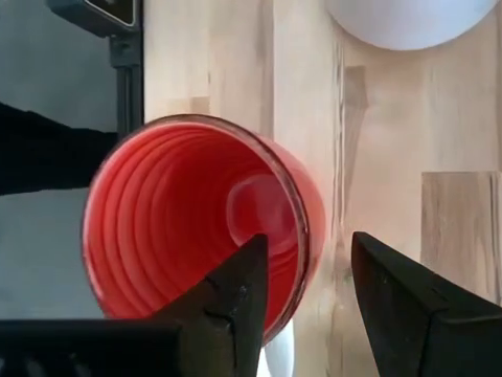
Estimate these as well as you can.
Where does the lettered white mug sit relative to the end effector, in its frame, along all three axes? 56 mm right; 76 mm up; 120 mm forward
